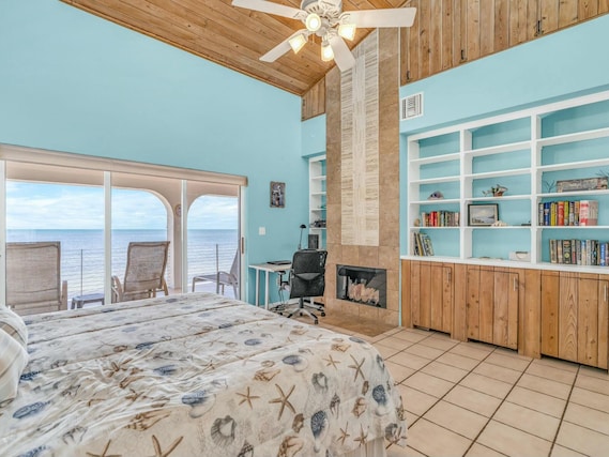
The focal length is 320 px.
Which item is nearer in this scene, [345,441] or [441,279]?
[345,441]

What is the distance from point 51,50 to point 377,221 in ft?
12.8

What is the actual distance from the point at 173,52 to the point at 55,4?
1.15m

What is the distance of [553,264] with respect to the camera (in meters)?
3.05

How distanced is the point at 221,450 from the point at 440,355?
267 centimetres

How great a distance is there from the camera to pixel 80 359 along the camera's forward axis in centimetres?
137

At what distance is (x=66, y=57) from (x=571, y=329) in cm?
531

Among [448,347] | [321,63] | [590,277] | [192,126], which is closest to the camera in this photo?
[590,277]

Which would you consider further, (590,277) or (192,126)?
(192,126)

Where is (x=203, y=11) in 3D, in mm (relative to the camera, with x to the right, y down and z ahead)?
(-1104, -2375, 3403)

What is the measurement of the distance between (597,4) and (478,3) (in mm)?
983

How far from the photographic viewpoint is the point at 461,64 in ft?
11.3

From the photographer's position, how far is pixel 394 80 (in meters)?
3.94

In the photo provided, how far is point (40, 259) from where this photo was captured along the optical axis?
2899 mm

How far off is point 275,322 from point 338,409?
678 millimetres

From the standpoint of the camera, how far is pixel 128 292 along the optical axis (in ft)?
11.2

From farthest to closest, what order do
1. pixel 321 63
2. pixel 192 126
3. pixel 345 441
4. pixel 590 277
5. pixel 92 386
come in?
pixel 321 63 > pixel 192 126 > pixel 590 277 > pixel 345 441 > pixel 92 386

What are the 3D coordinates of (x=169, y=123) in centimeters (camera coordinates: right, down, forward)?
(-162, -126, 371)

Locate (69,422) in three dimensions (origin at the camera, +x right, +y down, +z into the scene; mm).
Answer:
(-711, 585, 920)

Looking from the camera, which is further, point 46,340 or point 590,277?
point 590,277

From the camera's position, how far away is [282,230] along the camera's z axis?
4953 mm

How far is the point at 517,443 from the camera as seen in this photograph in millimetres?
1849

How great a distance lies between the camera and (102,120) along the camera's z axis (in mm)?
3204
